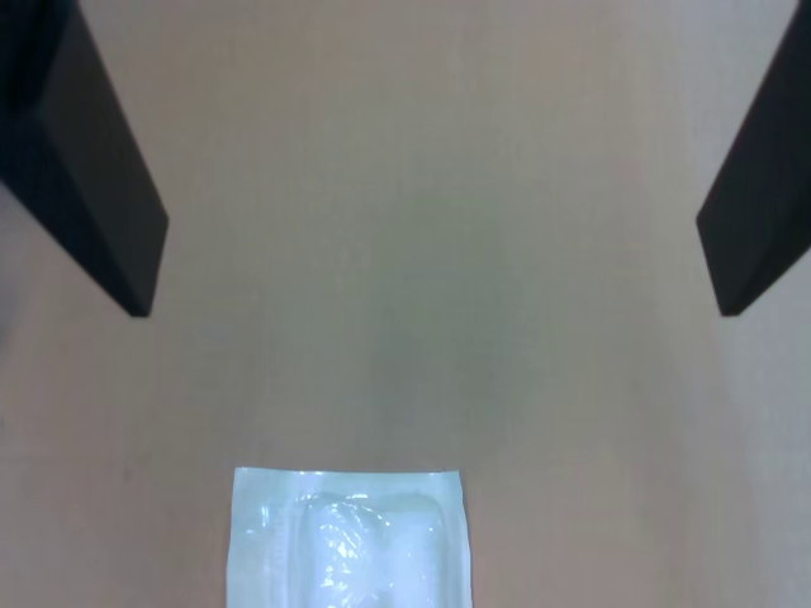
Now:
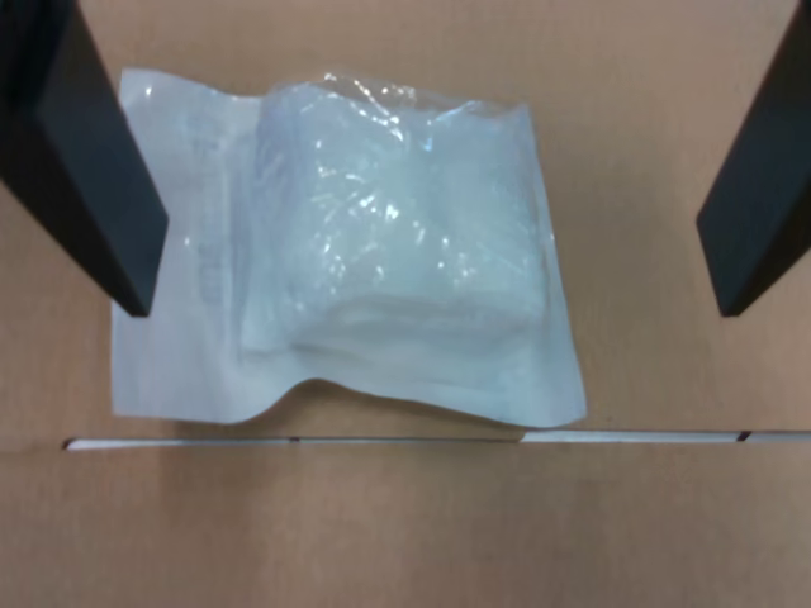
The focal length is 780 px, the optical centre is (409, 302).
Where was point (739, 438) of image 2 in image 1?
out of view
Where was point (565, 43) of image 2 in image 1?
[499, 413]
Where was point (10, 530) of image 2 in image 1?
out of view
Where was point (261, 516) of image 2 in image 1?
out of view
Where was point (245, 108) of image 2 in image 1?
[302, 479]
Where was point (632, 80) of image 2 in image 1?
[538, 441]
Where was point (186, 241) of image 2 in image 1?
[263, 570]
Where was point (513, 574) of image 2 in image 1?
out of view
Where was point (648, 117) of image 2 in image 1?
[544, 469]
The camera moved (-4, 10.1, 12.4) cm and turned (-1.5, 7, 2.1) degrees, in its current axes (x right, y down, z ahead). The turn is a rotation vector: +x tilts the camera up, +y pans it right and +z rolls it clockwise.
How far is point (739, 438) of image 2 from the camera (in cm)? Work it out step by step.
Match in image 1: out of view, so can't triangulate
Depth by eye: about 15.3 cm
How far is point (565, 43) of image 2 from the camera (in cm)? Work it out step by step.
Match in image 1: (499, 413)
Lens distortion: small
With the camera's turn undone = (499, 413) rotated by (1.5, -7, -2.1) degrees = (407, 390)
Disparity in y = 390 - 43 = 347 px
Pixels from centre = 390 - 302 = 88 px
Depth = (focal length * move down - pixels from centre * move ahead) / disparity = (780 * 10.1 - 88 * 12.4) / 347 = (7878 - 1091.2) / 347 = 6786.8 / 347 = 19.6 cm
